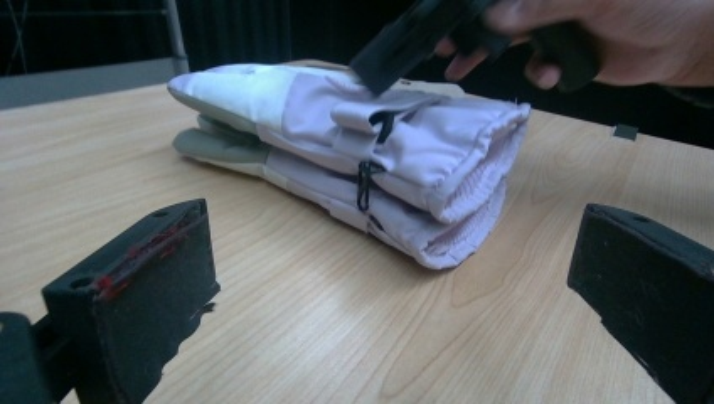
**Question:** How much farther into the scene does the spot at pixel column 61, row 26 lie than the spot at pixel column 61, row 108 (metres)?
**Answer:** 0.723

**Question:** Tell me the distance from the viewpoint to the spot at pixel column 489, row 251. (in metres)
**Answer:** 0.213

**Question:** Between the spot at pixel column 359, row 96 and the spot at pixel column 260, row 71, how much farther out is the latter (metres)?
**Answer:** 0.038

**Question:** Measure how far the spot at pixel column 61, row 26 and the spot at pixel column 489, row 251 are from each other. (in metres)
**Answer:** 1.445

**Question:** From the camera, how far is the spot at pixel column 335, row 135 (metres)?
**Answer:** 0.204

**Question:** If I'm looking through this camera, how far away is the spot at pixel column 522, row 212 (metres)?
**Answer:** 0.250

